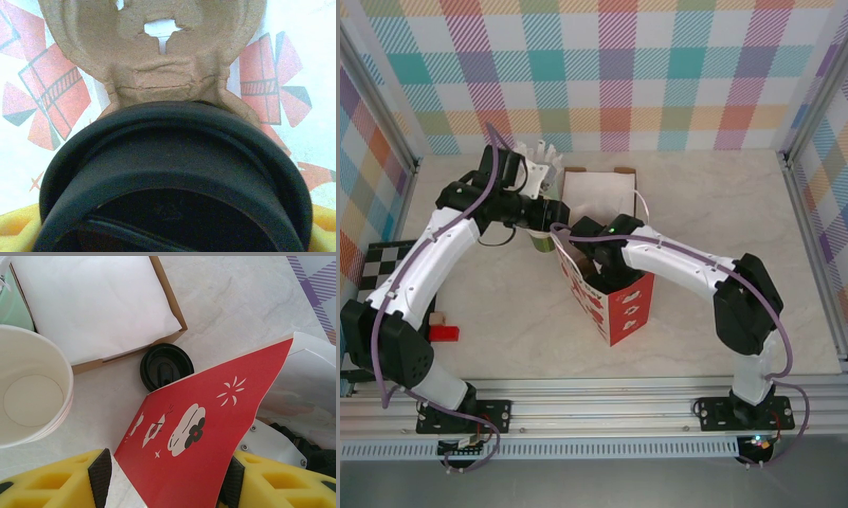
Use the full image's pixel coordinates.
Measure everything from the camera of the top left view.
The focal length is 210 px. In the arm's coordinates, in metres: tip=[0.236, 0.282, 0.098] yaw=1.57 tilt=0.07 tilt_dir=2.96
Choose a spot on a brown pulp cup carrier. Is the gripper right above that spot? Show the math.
Brown pulp cup carrier: at (152, 52)
Going straight down, the gripper lands at: (168, 204)
Offset right in the picture ≈ -0.008 m
Offset up in the picture ≈ 0.062 m
Picture right, in the arm's axes = (cos(yaw), sin(yaw)) = (cos(1.57), sin(1.57)) = (0.001, 1.000)
Picture up, in the arm's axes = (-sin(yaw), cos(yaw)) = (-1.000, 0.001)
Move = offset right × picture right + offset up × picture up = -0.008 × (0.001, 1.000) + 0.062 × (-1.000, 0.001) = (-0.062, -0.008) m
New position = tip + move = (0.236, 0.282) + (-0.062, -0.008) = (0.174, 0.274) m
Distance to move = √((-0.062)² + (-0.008)²) = 0.063 m
Lined up (within 0.02 m)? 0.063 ≥ 0.02, so no
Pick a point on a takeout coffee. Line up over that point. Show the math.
Takeout coffee: at (172, 173)
Going straight down, the gripper lands at: (168, 204)
Offset right in the picture ≈ 0.001 m
Offset up in the picture ≈ 0.037 m
Picture right, in the arm's axes = (cos(yaw), sin(yaw)) = (cos(1.57), sin(1.57)) = (0.001, 1.000)
Picture up, in the arm's axes = (-sin(yaw), cos(yaw)) = (-1.000, 0.001)
Move = offset right × picture right + offset up × picture up = 0.001 × (0.001, 1.000) + 0.037 × (-1.000, 0.001) = (-0.037, 0.001) m
New position = tip + move = (0.236, 0.282) + (-0.037, 0.001) = (0.199, 0.283) m
Distance to move = √((-0.037)² + 0.001²) = 0.037 m
Lined up to begin with (within 0.02 m)? 0.037 ≥ 0.02, so no
